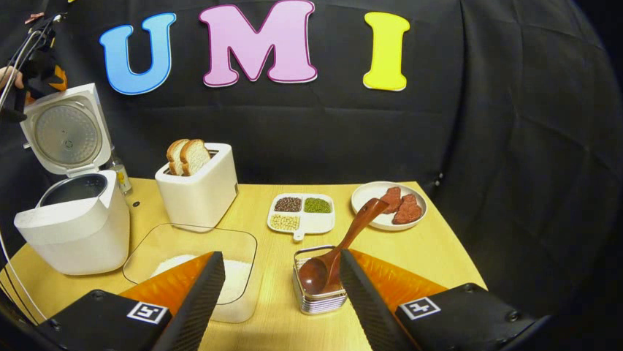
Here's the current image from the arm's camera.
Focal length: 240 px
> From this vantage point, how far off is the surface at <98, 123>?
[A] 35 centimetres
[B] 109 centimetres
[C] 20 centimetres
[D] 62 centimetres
A
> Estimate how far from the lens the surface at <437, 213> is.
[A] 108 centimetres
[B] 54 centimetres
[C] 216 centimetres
B
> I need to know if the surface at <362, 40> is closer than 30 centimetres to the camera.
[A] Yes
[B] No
B
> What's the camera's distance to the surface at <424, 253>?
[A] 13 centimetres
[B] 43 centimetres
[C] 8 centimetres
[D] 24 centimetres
B
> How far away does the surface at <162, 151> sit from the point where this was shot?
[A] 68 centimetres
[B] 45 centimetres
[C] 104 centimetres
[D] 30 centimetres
A
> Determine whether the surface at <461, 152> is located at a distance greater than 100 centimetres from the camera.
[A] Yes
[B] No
B
